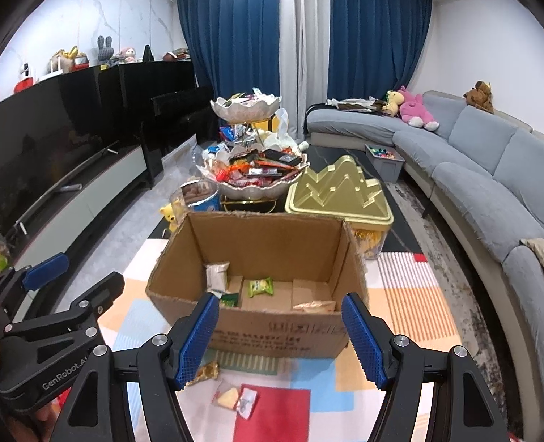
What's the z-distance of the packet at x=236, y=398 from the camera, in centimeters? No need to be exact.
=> 22 cm
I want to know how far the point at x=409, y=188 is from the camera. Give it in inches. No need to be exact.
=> 59 in
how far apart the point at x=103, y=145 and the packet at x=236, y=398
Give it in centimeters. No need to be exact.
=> 187 cm
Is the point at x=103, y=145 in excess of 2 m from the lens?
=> No
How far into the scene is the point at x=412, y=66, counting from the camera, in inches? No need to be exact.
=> 71 in
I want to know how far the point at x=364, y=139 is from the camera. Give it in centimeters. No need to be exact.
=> 169 cm
